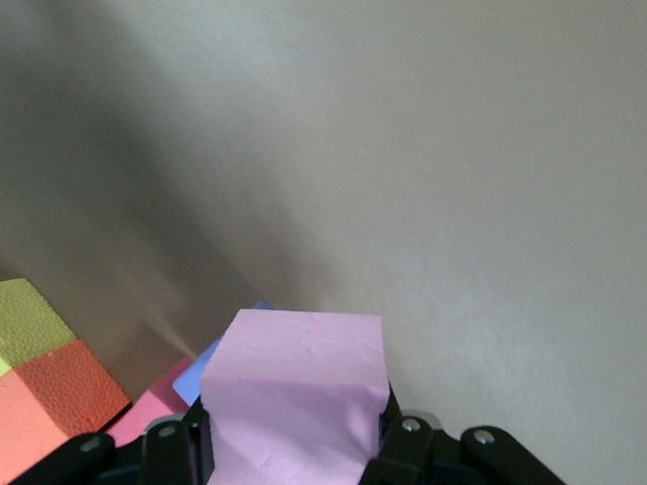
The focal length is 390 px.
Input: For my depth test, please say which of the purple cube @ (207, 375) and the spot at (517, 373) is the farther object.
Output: The spot at (517, 373)
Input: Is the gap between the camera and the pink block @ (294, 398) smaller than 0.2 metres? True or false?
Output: True
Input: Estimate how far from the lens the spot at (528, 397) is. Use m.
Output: 0.272 metres
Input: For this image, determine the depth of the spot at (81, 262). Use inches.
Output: 10.9 inches
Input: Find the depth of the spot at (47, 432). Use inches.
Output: 8.8 inches
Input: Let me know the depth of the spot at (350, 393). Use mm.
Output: 121 millimetres
